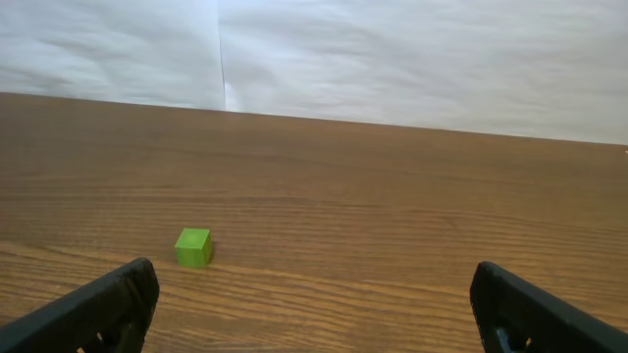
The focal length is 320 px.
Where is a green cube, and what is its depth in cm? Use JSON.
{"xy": [192, 248], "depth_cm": 30.4}
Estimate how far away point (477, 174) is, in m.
0.50
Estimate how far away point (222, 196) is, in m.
0.41
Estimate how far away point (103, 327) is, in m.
0.07
